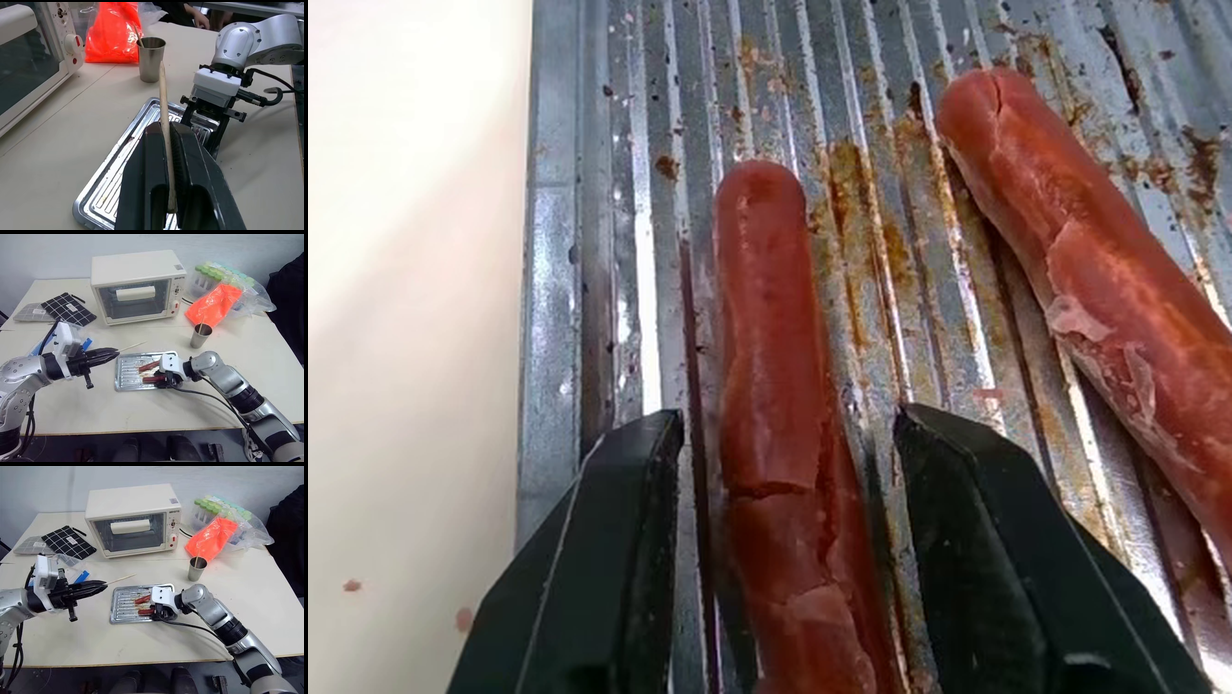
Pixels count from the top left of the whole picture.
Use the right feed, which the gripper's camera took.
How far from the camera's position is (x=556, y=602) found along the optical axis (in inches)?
2.43

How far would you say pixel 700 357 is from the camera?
0.367ft

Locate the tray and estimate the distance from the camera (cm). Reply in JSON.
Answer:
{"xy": [586, 298], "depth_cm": 11.4}

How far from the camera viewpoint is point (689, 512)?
105mm

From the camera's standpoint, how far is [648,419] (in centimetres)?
9.5

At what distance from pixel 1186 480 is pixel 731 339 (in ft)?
0.205

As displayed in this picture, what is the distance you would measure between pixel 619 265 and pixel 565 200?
0.052 ft

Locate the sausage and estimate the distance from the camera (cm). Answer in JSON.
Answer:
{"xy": [785, 483], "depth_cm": 8.9}

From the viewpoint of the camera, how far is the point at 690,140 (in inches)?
5.03

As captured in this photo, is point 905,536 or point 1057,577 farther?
point 905,536

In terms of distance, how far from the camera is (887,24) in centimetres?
14.0

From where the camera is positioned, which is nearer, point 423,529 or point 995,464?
point 995,464

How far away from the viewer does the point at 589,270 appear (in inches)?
4.58

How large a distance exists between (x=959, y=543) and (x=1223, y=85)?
10.9 centimetres

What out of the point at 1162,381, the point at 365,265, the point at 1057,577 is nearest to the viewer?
the point at 1057,577

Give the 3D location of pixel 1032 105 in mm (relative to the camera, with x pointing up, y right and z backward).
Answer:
(37, 40, -114)

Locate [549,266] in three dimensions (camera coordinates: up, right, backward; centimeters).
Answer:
(1.3, -3.5, -11.7)

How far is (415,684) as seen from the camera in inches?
3.76

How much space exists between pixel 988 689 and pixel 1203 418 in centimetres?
4.7
